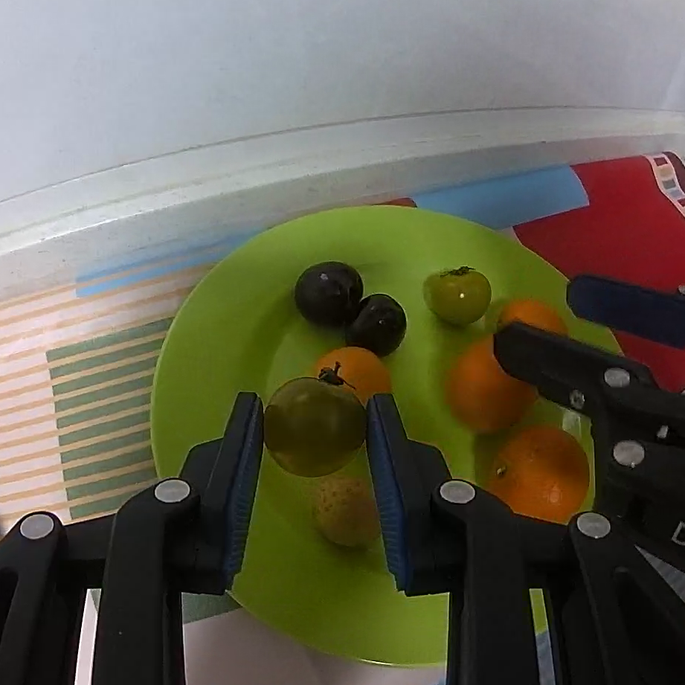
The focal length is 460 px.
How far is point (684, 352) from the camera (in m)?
0.219
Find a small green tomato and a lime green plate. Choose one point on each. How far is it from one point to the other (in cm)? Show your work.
Small green tomato: at (458, 294), depth ≈ 20.3 cm
Lime green plate: at (209, 337), depth ≈ 18.8 cm
Difference in the image plane ≈ 11.2 cm
Depth difference = 20.3 - 18.8 = 1.5 cm
Distance = √(difference in the image plane² + depth difference²) = √(11.2² + 1.5²) = 11.3 cm
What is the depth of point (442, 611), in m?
0.125
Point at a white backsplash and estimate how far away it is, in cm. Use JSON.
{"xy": [172, 10], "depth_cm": 15.1}
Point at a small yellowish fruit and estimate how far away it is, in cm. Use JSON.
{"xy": [344, 512], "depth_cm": 13.9}
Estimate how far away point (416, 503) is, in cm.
7.7
